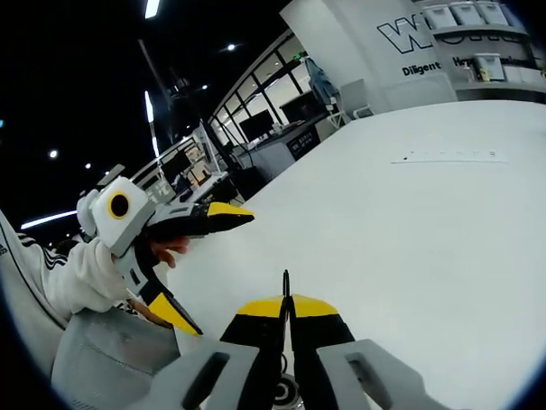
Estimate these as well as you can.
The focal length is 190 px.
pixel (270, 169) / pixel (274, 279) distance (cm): 231.5
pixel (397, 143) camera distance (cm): 43.5
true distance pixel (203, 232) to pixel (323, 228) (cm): 20.4
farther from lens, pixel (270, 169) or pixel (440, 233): pixel (270, 169)
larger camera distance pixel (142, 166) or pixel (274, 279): pixel (142, 166)
